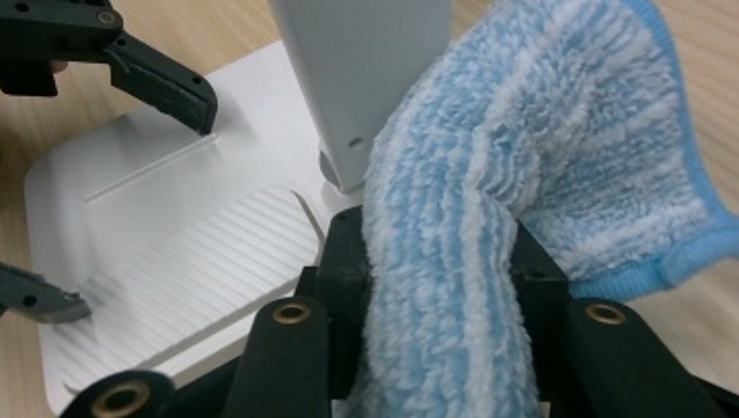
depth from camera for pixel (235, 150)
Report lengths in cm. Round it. Close to 17 cm.
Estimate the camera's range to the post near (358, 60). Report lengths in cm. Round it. About 10 cm.
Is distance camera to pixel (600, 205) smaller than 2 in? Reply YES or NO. NO
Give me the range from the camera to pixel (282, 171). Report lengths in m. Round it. I'd say 0.17 m.
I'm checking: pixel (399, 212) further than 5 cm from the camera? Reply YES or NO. YES
